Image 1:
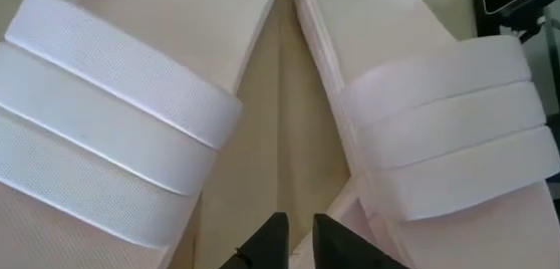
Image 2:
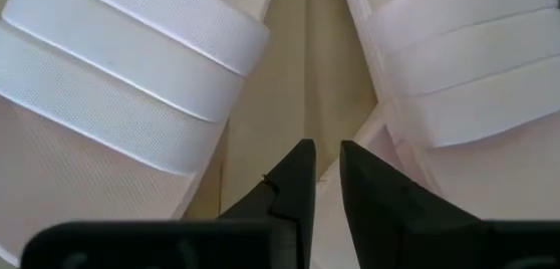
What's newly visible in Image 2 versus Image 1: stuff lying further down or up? down
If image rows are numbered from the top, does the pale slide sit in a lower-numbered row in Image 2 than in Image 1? yes
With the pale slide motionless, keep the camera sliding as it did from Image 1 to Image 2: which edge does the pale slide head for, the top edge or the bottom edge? the top edge
